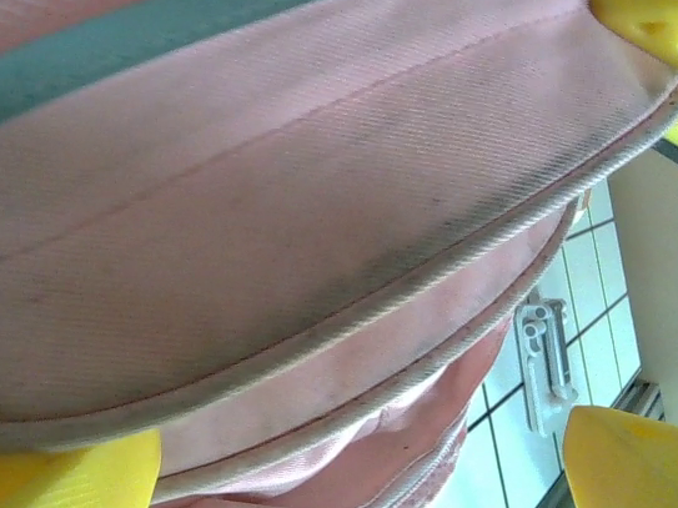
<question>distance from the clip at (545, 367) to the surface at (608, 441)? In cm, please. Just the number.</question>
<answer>36.5</answer>
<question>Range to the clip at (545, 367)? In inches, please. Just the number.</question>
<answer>16.2</answer>
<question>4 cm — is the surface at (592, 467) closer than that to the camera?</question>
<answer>nope</answer>
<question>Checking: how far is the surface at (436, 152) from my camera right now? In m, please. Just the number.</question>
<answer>0.092</answer>
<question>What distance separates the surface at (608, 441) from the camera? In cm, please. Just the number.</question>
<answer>7.8</answer>
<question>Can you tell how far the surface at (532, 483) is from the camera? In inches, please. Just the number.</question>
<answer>15.8</answer>
